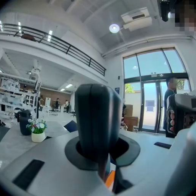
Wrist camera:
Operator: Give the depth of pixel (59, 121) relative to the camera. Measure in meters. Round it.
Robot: Pixel (59, 121) sits 3.5 m from the camera.
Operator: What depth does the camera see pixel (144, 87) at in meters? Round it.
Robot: The camera sees pixel (144, 87) at a depth of 2.6 m.
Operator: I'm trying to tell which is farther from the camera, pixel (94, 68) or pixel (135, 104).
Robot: Checking pixel (94, 68) against pixel (135, 104), the farther from the camera turns out to be pixel (94, 68).
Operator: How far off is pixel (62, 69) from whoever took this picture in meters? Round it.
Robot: In camera coordinates, pixel (62, 69) has a depth of 2.5 m.
